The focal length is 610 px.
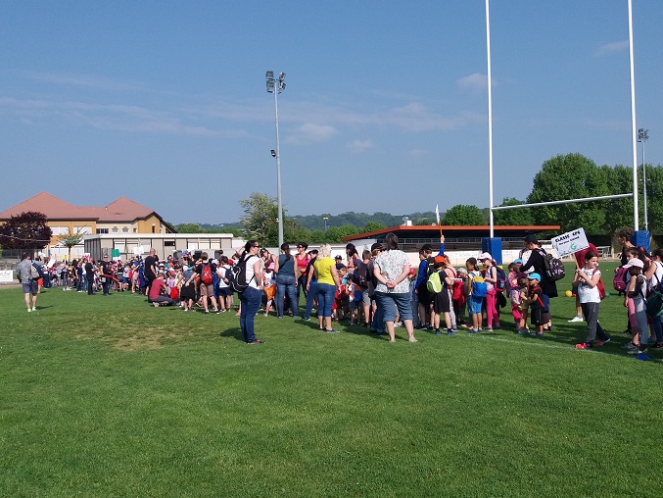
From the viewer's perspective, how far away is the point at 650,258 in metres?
9.16

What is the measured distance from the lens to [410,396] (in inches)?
256

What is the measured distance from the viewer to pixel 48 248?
71.0 meters

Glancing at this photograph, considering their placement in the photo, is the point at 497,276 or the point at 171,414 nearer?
the point at 171,414

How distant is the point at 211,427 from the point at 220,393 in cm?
124

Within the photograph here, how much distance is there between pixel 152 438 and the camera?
17.6 ft

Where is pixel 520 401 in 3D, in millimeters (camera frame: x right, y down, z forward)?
(1953, 1575, 6176)

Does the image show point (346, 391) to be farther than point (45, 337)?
No

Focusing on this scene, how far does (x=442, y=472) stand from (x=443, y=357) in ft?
14.1

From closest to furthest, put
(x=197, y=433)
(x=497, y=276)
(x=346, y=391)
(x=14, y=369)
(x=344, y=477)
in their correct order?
(x=344, y=477), (x=197, y=433), (x=346, y=391), (x=14, y=369), (x=497, y=276)

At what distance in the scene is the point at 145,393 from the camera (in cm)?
696

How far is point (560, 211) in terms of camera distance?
71122 mm

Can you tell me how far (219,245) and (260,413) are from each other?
54.2 m

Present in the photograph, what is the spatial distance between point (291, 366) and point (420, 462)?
3.84 m

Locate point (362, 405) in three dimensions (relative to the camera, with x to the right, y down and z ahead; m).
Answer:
(0.32, 1.61, 6.21)

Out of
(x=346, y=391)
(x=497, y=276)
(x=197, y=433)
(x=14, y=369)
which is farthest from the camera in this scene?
(x=497, y=276)

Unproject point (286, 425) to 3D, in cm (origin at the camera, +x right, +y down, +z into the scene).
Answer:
(-42, 164, 560)

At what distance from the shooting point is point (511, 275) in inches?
461

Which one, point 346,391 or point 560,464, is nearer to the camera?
point 560,464

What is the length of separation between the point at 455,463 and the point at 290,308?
11.9 m

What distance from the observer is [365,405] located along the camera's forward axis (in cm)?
620

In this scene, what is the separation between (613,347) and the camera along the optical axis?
939 centimetres

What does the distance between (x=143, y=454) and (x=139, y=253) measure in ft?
158
